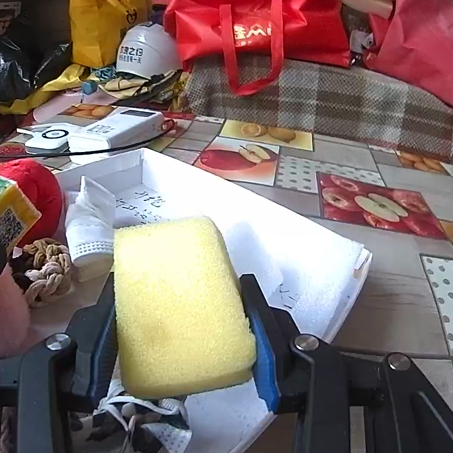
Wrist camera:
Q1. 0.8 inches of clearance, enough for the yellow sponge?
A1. no

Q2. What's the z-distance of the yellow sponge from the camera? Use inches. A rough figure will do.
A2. 3 inches

